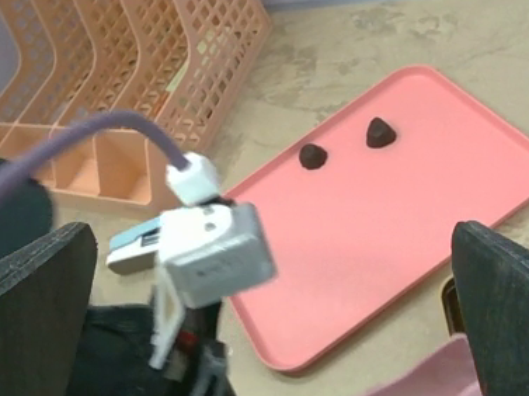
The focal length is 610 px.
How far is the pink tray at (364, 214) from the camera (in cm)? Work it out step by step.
True size: about 31.0 cm
Edge pixels: (233, 305), (491, 111)
Size in the image = sqrt((491 - 233)^2 + (305 - 111)^2) = 323 px
Depth = focal length * true size / size in the image = 610 * 31.0 / 323 = 58.5 cm
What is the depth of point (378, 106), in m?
0.657
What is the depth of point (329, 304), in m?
0.538
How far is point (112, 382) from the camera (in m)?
0.268
